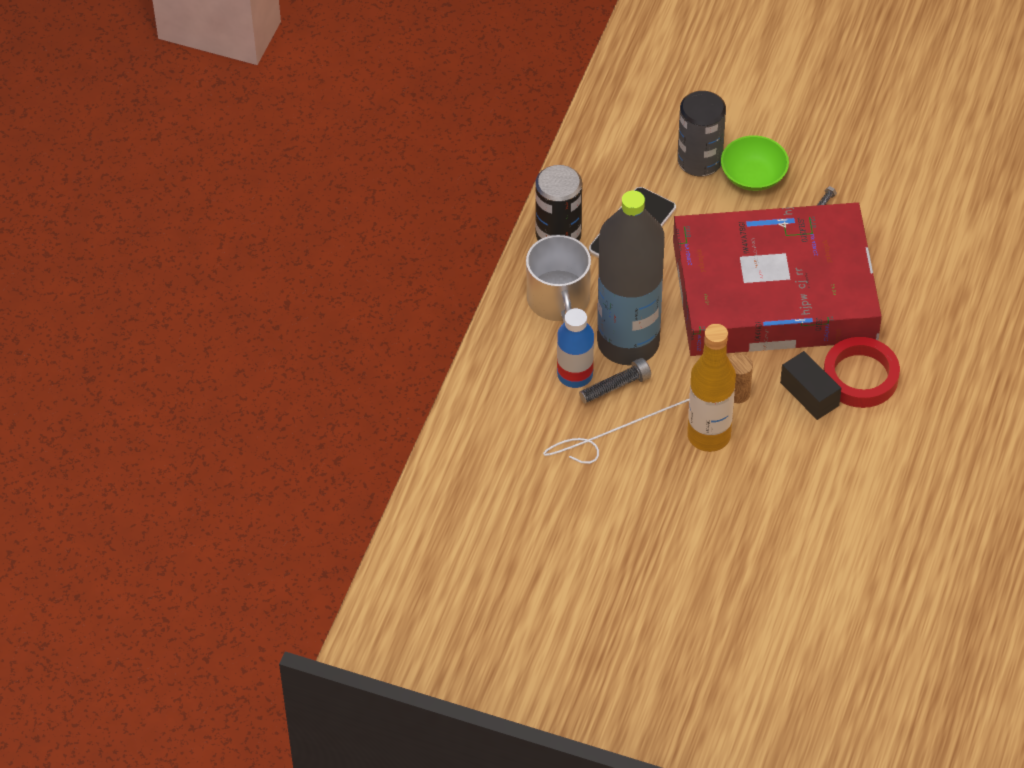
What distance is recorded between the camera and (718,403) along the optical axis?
4.200m

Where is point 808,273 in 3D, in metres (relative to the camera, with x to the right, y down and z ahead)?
(0.415, -0.155, 4.395)

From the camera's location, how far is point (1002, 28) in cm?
474.1

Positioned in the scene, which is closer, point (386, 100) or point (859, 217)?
point (859, 217)

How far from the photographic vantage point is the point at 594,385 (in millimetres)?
4331

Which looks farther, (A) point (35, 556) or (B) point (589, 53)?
(B) point (589, 53)

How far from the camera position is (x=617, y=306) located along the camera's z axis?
4275 mm

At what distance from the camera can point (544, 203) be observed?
4416 mm

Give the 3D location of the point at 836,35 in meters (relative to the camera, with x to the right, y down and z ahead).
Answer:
(0.489, -0.526, 4.736)

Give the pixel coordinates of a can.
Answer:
[701,133]

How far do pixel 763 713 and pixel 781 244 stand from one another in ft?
2.390

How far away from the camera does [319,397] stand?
5456mm

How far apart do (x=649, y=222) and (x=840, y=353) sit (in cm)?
37.0

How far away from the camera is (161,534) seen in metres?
5.292

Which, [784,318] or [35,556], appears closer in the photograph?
[784,318]

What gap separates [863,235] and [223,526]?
1.386 m

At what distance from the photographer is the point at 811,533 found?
13.815 feet

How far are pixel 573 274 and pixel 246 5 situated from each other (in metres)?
1.527
